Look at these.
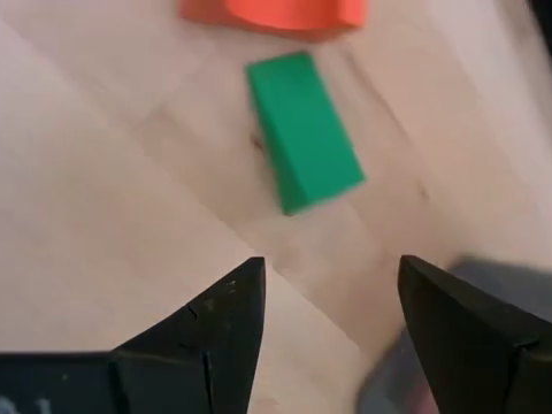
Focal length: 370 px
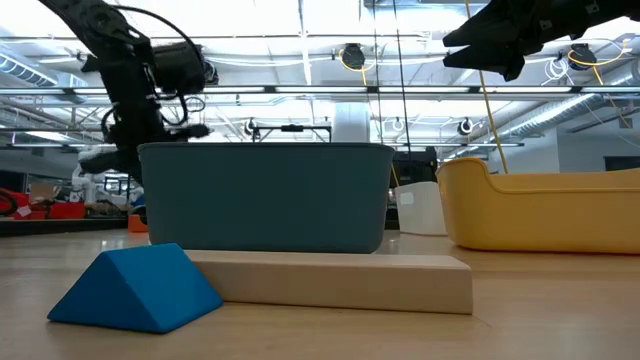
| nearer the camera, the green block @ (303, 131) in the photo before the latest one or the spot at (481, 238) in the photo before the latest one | The green block @ (303, 131) in the photo before the latest one |
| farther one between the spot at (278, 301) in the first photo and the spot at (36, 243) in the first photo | The spot at (278, 301) in the first photo |
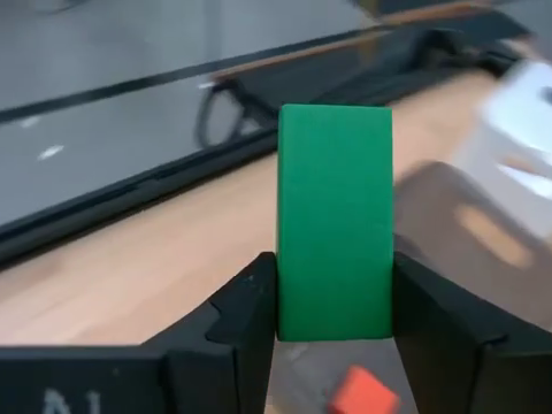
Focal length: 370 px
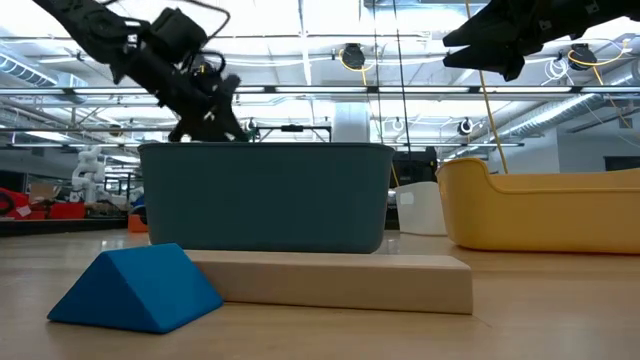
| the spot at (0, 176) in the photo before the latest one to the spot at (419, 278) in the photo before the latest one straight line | 146cm |
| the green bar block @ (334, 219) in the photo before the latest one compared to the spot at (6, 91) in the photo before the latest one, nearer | The green bar block @ (334, 219) in the photo before the latest one |
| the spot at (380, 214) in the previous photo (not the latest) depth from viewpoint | 9cm |
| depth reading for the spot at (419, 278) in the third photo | 8cm |
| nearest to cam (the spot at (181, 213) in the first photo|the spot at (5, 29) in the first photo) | The spot at (5, 29) in the first photo |
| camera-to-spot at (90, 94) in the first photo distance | 11cm |
